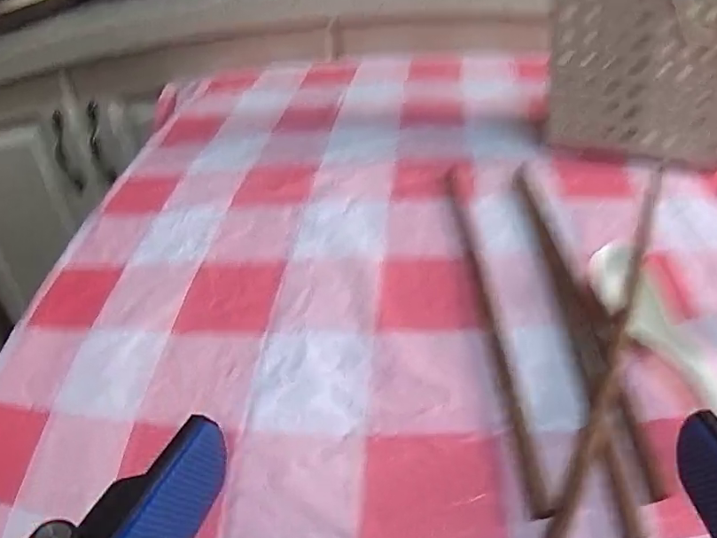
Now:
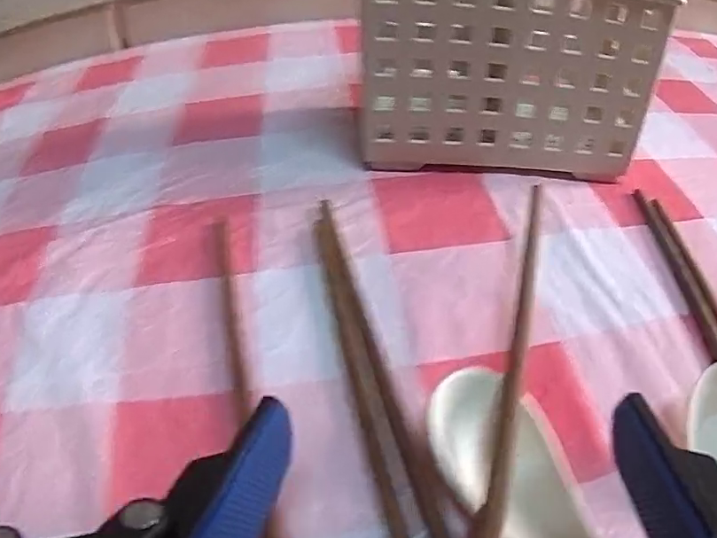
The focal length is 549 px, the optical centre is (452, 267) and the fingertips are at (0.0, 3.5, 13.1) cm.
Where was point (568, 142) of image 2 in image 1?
[680, 140]
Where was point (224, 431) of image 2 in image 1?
[460, 277]
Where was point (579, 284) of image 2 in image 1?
[682, 226]
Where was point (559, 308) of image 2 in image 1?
[669, 236]
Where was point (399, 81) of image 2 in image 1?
[572, 97]
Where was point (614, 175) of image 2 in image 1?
[712, 166]
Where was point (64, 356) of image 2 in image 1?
[340, 233]
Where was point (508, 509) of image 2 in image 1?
[635, 319]
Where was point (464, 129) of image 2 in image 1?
[614, 130]
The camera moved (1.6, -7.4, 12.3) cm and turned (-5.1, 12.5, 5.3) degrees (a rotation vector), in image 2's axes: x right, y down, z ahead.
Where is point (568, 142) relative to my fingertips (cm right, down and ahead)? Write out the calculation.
Same point in image 1: (680, 140)
Lens distortion: too large to triangulate
Depth ≈ 26.7 cm
Right of the camera ≈ 5.8 cm
Down from the camera ≈ -6.3 cm
Offset = (right, down, depth) − fingertips = (5.8, -6.3, 26.7) − (0.0, 3.5, 13.1) = (5.8, -9.8, 13.6) cm
Between the fingers? no
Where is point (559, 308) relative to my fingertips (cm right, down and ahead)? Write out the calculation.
Same point in image 1: (669, 236)
Lens distortion: small
Corrected for the turn = (669, 236) rotated by (5.1, -12.5, -5.3) degrees = (535, 176)
Parallax in y = 176 − 308 = -132 px
Pixels from centre = 176 − 267 = -91 px
Depth = (focal length × move down − pixels from centre × move ahead) / parallax = (549 × (-7.4) − (-91) × 12.3) / (-132) = (-4062.6 − (-1119.3)) / (-132) = -2943.3 / (-132) = 22.3 cm
Right of the camera = (x − centre x) × depth / focal length = (559 − 452) × 22.3 / 549 = 4.3 cm
Down from the camera = (y − centre y) × depth / focal length = (308 − 267) × 22.3 / 549 = 1.7 cm
Offset = (right, down, depth) − fingertips = (4.3, 1.7, 22.3) − (0.0, 3.5, 13.1) = (4.3, -1.8, 9.2) cm
Between the fingers? no
